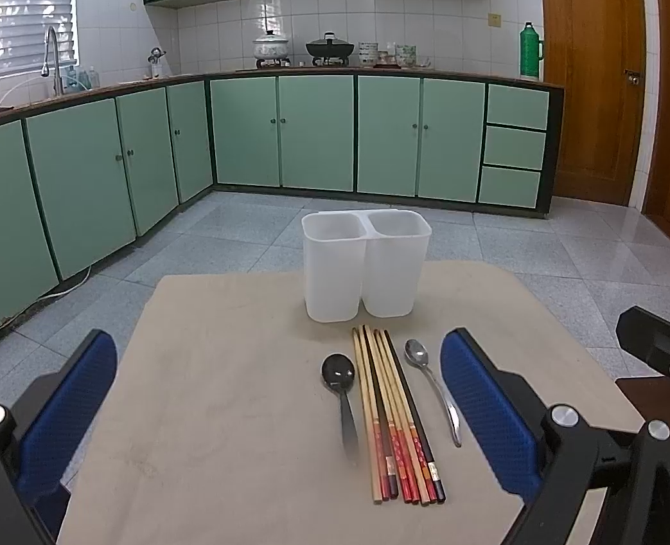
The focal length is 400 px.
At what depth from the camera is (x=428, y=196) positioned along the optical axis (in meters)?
2.25

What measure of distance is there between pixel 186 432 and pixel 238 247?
1.52m

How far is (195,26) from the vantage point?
247.3 centimetres

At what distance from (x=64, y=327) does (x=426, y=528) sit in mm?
1397

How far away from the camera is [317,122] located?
2.17m

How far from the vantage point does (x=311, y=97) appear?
2103 millimetres

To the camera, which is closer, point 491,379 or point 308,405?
point 491,379

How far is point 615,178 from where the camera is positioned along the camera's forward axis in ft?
7.93

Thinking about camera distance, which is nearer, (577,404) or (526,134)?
(577,404)

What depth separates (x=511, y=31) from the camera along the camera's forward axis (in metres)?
2.11

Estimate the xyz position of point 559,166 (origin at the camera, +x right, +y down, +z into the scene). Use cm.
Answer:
(167.0, -71.1, 248.5)

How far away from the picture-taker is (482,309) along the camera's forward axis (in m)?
0.52

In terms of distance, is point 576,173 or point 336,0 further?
point 576,173

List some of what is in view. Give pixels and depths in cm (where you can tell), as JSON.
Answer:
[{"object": "metal spoon", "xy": [435, 389]}, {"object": "beige cloth-covered table", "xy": [226, 447], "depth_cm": 32.8}, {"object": "white two-compartment holder", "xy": [365, 264], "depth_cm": 46.9}, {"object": "sink tap", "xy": [54, 58]}, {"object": "black spoon", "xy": [341, 386], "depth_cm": 39.9}]

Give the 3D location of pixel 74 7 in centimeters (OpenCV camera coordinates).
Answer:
(-143.4, -147.8, 148.5)

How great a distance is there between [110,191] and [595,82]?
3.10 metres

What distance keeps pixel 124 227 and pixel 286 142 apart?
110.6 cm

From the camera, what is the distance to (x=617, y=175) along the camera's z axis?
2.40 meters
